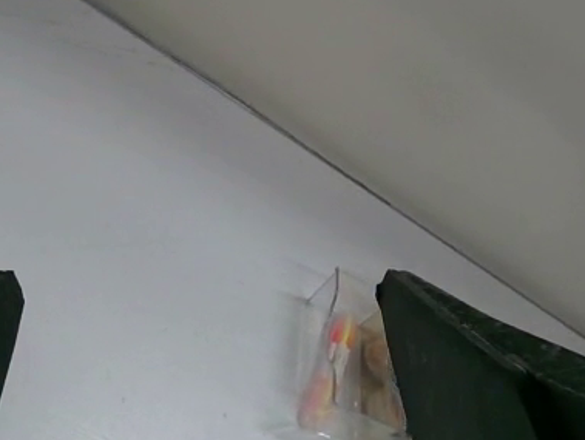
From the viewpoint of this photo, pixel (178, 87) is 74 centimeters away.
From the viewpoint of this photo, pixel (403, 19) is 74 centimeters away.
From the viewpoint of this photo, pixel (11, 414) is 42 centimeters away.
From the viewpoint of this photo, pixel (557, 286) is 100 centimeters away.
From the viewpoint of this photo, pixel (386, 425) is 59 centimeters away.
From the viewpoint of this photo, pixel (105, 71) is 68 centimeters away.
